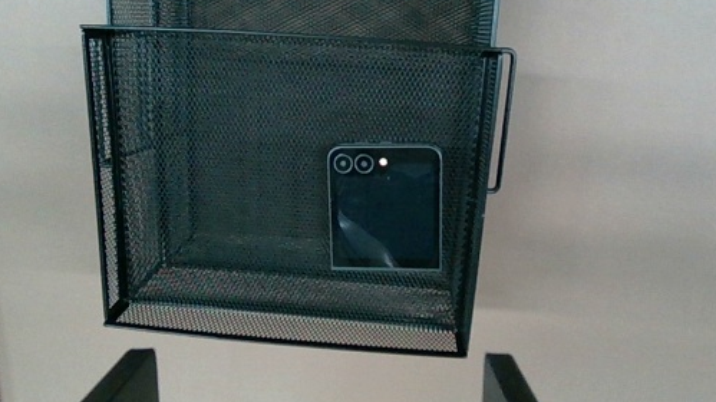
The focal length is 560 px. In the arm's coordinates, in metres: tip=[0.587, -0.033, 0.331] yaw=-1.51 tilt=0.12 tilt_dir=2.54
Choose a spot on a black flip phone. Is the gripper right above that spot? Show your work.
Black flip phone: pixel (385, 184)
Spot straight below the gripper: (365, 194)
Gap right in the image: about 0.012 m
Gap up in the image: about 0.007 m
Image right, in the arm's axes = (cos(yaw), sin(yaw)) = (cos(-1.51), sin(-1.51)) = (0.061, -0.998)
Image up, in the arm's axes = (-sin(yaw), cos(yaw)) = (0.998, 0.061)
Move = gap right * image right + gap up * image up = 0.012 * (0.061, -0.998) + 0.007 * (0.998, 0.061) = (0.008, -0.012) m
New position = tip + move = (0.587, -0.033) + (0.008, -0.012) = (0.595, -0.045) m
Distance to move = sqrt(0.008^2 + (-0.012)^2) = 0.014 m
Lined up (within 0.02 m)? 0.014 < 0.02, so yes
